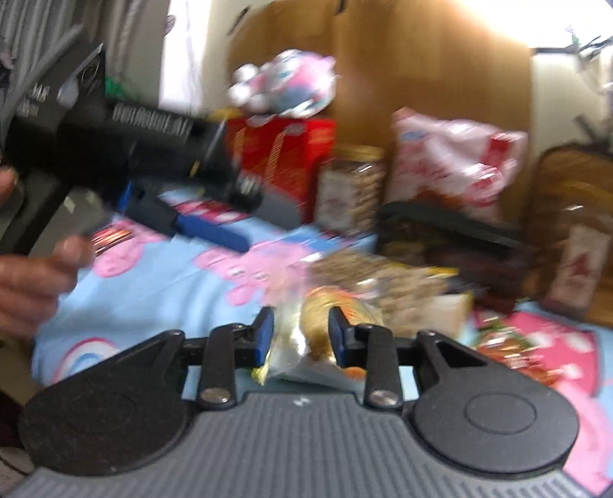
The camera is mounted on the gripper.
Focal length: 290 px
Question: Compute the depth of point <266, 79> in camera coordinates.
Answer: 490 mm

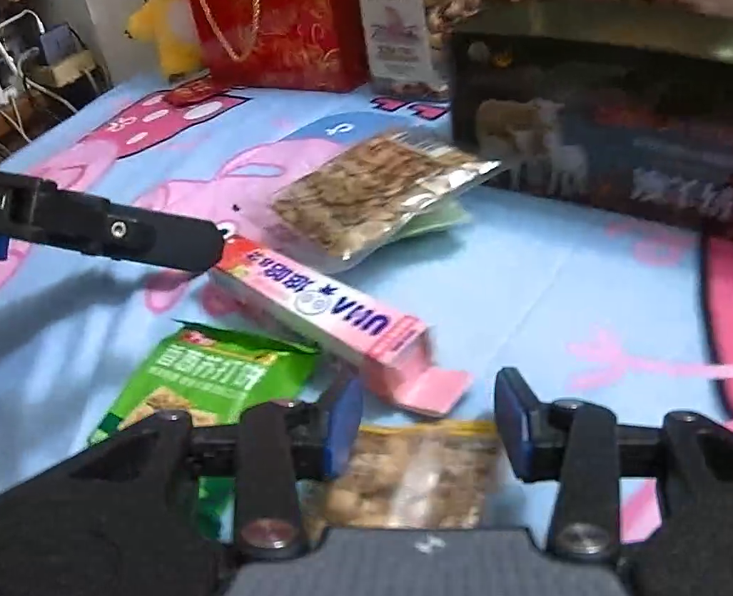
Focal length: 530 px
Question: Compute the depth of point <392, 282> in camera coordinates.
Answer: 229 mm

